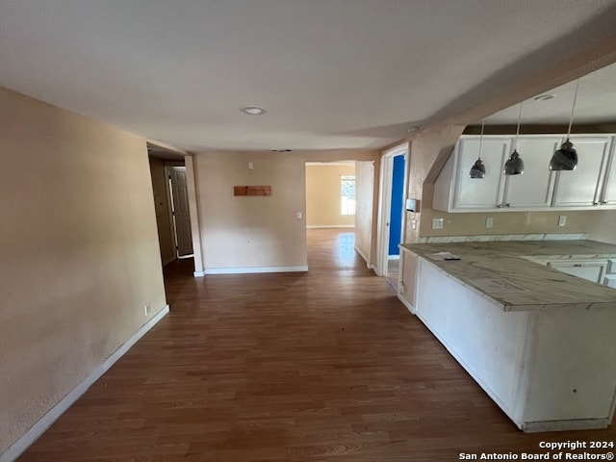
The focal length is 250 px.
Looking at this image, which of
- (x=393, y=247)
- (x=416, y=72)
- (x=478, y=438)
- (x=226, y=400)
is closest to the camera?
(x=416, y=72)

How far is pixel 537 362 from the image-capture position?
62.1 inches

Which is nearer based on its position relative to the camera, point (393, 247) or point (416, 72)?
point (416, 72)

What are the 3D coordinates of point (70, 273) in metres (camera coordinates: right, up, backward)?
(-1.80, -0.33, -1.88)

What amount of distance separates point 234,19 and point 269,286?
11.8ft

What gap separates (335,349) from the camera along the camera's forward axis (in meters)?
2.48

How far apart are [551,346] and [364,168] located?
13.9ft

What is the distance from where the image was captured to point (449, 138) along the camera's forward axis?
239 cm

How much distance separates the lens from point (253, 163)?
4418 millimetres

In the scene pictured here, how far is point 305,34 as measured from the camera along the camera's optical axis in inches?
39.7

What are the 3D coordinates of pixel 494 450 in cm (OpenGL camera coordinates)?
(114, -135, -152)

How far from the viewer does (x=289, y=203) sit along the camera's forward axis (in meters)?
4.59

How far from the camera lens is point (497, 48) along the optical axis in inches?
44.7

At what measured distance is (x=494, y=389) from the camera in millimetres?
1863

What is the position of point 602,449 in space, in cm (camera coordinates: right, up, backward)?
(180, -134, -151)

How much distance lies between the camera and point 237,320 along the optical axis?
3059 millimetres

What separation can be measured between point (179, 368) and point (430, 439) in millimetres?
2068

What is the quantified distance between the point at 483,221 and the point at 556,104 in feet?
4.40

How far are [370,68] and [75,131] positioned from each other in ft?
7.36

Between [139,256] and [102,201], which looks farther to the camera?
[139,256]

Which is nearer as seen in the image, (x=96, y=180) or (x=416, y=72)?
(x=416, y=72)

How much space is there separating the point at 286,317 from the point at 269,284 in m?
1.15

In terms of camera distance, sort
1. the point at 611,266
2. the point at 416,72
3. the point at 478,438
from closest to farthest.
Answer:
the point at 416,72
the point at 478,438
the point at 611,266
